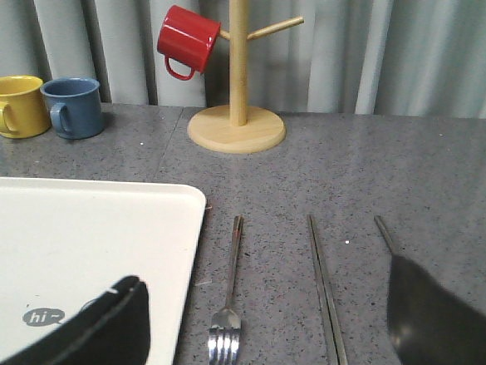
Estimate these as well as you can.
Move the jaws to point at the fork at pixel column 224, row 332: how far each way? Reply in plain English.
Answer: 3.5 centimeters to the left and 15.0 centimeters down in the gripper frame.
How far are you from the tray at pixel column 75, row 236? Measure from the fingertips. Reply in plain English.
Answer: Approximately 35.3 centimeters.
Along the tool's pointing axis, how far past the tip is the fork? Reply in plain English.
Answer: The fork: 16.9 centimeters.
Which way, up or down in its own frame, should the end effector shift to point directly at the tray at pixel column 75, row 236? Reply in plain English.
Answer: In the gripper's own frame, pointing straight at the tray at pixel column 75, row 236 requires the gripper to move down.
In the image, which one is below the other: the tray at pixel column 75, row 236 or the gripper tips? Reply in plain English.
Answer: The gripper tips appear below the tray at pixel column 75, row 236 in the image.
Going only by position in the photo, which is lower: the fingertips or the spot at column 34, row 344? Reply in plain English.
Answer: The spot at column 34, row 344 is lower in the photo.
